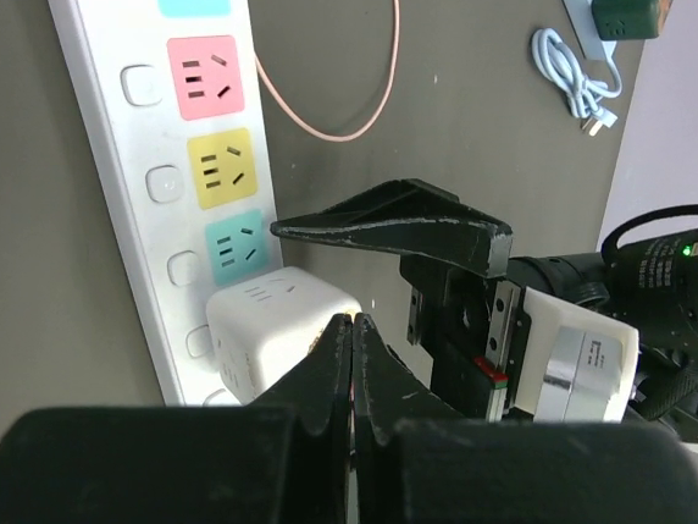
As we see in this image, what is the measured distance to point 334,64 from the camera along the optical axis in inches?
11.92

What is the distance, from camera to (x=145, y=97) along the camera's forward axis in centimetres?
19.7

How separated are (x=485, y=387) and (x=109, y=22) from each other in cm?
21.8

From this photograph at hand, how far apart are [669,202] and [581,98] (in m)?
0.339

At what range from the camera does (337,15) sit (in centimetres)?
29.4

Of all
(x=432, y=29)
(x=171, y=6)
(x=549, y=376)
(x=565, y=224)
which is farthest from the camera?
(x=565, y=224)

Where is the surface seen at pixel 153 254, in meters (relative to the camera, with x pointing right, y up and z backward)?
(-0.089, 0.003, -0.216)

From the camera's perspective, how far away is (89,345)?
236 mm

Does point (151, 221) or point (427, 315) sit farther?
point (427, 315)

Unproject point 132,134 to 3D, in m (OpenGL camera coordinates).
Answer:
(-0.090, 0.053, -0.197)

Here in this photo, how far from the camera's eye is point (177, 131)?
21.0 centimetres

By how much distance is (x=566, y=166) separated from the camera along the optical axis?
609 millimetres

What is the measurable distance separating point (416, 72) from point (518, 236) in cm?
27.1

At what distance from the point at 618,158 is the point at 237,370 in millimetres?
747

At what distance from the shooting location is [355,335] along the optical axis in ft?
0.400

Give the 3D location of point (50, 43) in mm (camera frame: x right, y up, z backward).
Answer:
(-123, 90, -194)

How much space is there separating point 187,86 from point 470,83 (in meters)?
0.283

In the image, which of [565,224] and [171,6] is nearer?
[171,6]

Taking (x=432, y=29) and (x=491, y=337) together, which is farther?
(x=432, y=29)

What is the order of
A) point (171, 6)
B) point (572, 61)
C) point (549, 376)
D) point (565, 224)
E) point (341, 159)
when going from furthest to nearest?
point (565, 224)
point (572, 61)
point (341, 159)
point (171, 6)
point (549, 376)

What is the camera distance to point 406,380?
0.092m

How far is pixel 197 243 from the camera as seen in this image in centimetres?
23.1

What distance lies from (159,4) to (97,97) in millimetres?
46
